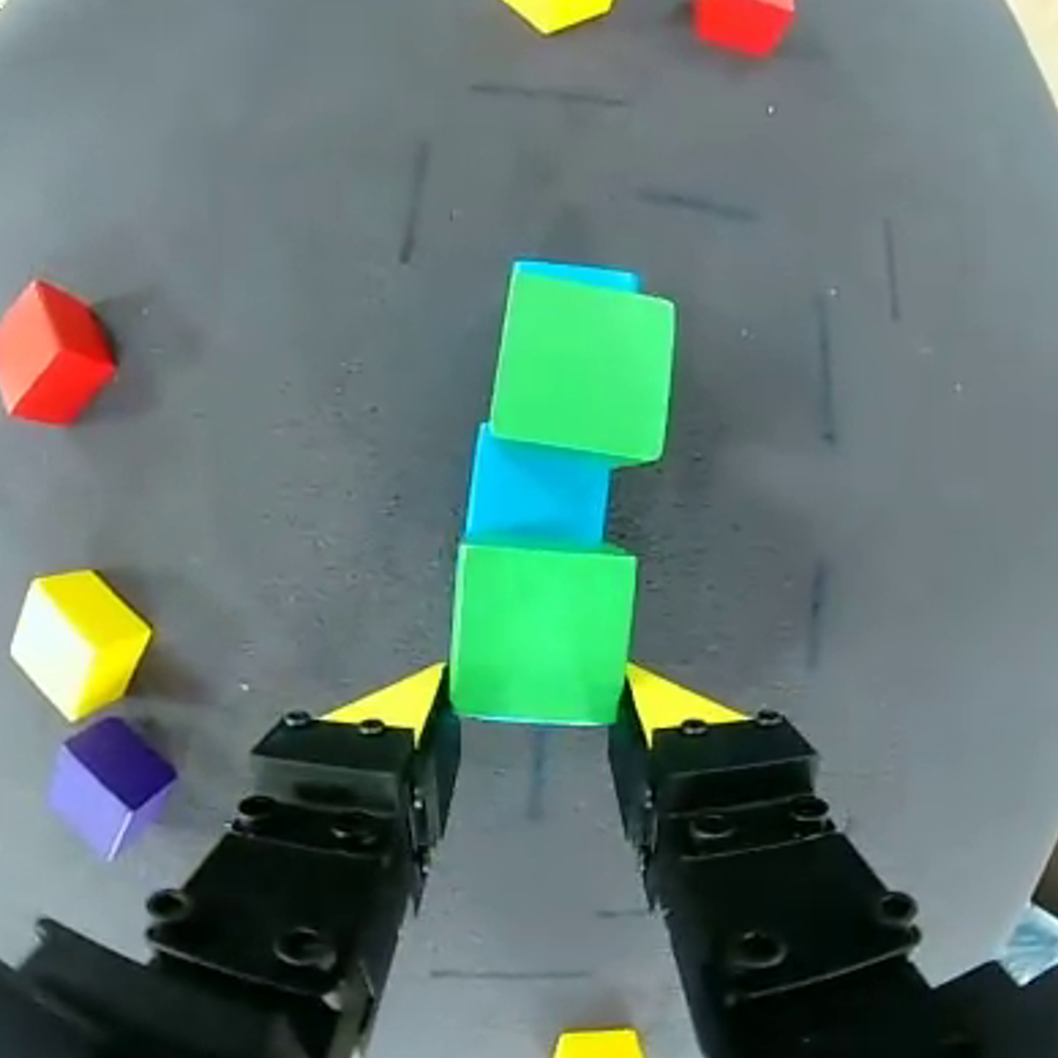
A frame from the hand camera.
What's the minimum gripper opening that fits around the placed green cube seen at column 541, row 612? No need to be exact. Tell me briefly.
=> The breadth of the placed green cube seen at column 541, row 612 is about 1 in.
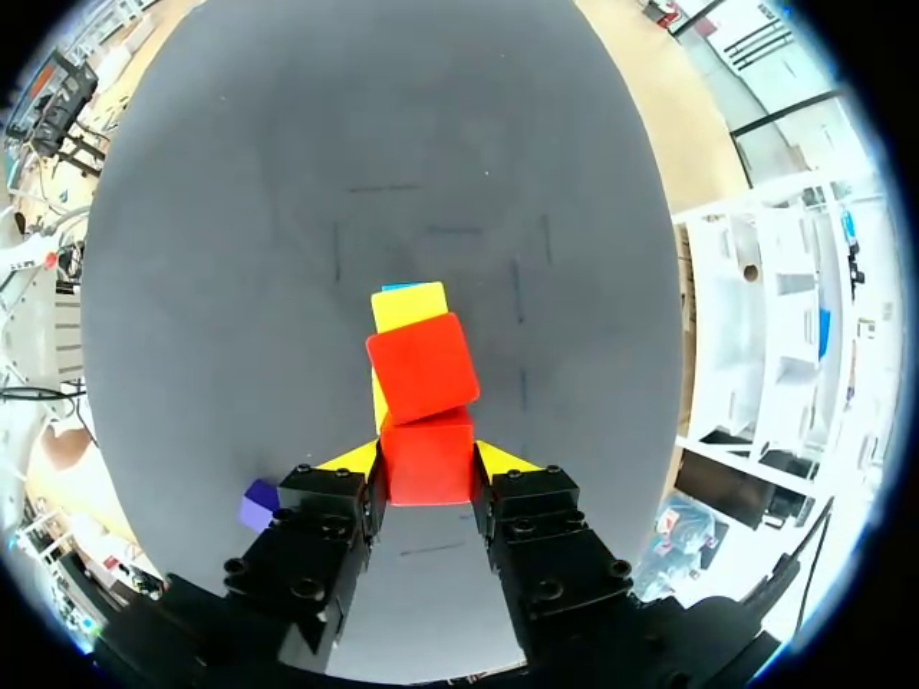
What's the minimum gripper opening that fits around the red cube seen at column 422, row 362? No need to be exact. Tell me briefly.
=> The breadth of the red cube seen at column 422, row 362 is about 1 in.
